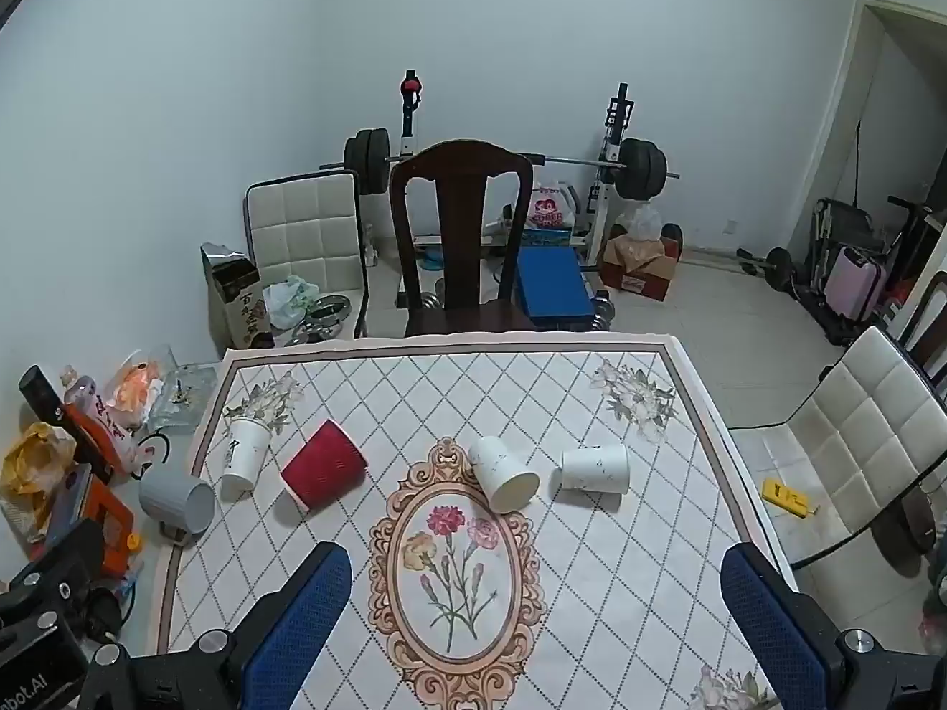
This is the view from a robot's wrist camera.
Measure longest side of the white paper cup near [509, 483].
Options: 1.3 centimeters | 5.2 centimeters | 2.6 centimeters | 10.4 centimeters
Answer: 10.4 centimeters
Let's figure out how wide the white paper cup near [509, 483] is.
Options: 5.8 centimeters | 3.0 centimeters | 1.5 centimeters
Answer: 5.8 centimeters
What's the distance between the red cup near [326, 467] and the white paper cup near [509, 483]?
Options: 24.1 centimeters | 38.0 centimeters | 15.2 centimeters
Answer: 24.1 centimeters
